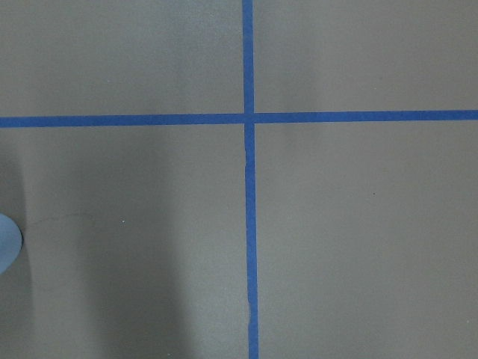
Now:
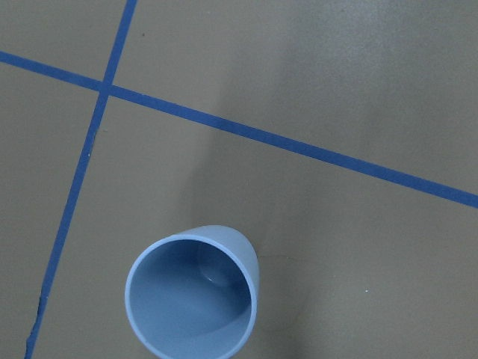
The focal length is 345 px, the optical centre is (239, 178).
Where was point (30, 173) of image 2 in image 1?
out of view
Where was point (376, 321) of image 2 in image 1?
[141, 242]
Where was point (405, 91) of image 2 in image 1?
[95, 49]
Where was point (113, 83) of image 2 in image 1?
out of view
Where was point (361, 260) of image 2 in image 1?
[111, 198]
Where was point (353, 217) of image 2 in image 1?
[92, 165]
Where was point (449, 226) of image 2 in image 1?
[168, 146]
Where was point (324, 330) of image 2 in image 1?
[104, 267]
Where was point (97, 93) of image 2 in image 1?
out of view
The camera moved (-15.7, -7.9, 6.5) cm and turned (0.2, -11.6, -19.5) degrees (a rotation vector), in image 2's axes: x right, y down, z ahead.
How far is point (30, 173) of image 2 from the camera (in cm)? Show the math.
Same point in image 1: out of view, so can't triangulate
Depth by eye ≈ 33.3 cm
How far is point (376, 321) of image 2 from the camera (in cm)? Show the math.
Same point in image 1: (141, 242)
Lens distortion: small
Corrected for the turn = (141, 242) rotated by (-0.2, 11.6, 19.5) degrees = (197, 217)
Disparity in x = 197 - 376 = -179 px
Pixels from centre = 197 - 239 = -42 px
Depth = (focal length · move right - pixels from centre · move ahead) / disparity = (345 · (-15.7) - (-42) · 6.5) / (-179) = (-5416.5 - (-273)) / (-179) = -5143.5 / (-179) = 28.7 cm
